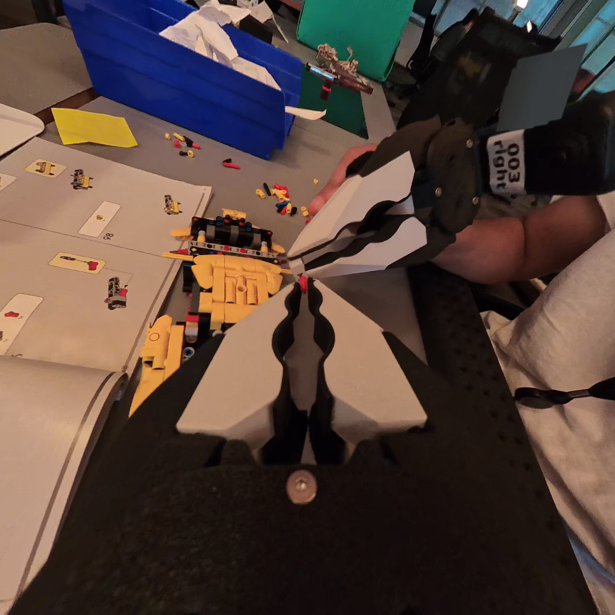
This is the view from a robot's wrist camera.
Of point [550, 346] and point [475, 11], which lies nearer to the camera? Tell me briefly.

point [550, 346]

Tell me how far into the scene point [524, 393] sits, measured from the camera. Round it. Tell me briefly.

The camera is 29 centimetres from point [524, 393].

point [87, 604] further from lens than point [330, 71]

Nope.

Q: distance between point [475, 11] and point [550, 346]? Round it. Tell me briefly.

It's about 651 centimetres.

distance camera point [296, 174]
Round it. Tell me briefly.

Somewhere near 44 centimetres.

